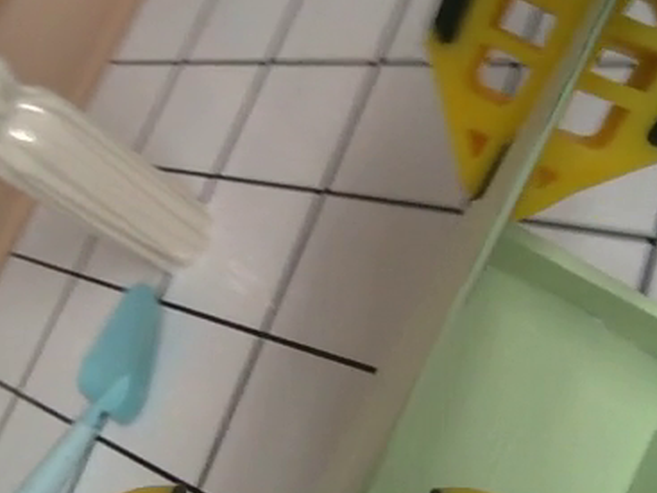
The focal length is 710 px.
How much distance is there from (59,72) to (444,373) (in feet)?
1.771

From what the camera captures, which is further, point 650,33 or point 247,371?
point 247,371

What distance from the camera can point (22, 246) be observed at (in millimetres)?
602

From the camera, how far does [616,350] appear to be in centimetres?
26.3

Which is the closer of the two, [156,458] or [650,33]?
[650,33]

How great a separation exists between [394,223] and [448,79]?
0.916 feet

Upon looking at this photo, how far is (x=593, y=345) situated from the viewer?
0.261 m

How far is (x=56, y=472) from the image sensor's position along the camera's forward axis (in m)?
0.446

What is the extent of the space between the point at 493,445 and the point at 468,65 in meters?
0.161

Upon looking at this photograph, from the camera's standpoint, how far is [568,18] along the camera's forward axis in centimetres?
12.7

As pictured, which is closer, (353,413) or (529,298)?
(529,298)

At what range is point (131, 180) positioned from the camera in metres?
0.431

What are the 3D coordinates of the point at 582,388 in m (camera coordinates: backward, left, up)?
(-0.261, -0.093, -0.052)

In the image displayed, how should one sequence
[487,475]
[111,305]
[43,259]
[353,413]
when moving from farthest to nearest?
1. [43,259]
2. [111,305]
3. [353,413]
4. [487,475]

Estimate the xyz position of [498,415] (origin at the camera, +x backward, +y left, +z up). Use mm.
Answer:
(-256, -61, -61)

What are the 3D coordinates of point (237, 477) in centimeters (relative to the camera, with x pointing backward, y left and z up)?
(-39.8, 5.2, -13.2)

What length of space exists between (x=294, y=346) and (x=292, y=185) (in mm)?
114

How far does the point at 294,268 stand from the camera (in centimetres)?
44.3

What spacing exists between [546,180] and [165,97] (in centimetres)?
49.3

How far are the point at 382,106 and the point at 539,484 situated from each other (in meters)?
0.275

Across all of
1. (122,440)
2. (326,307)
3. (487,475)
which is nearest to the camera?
(487,475)

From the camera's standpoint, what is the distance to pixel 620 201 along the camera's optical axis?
0.358 metres

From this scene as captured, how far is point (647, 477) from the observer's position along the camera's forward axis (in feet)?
0.846
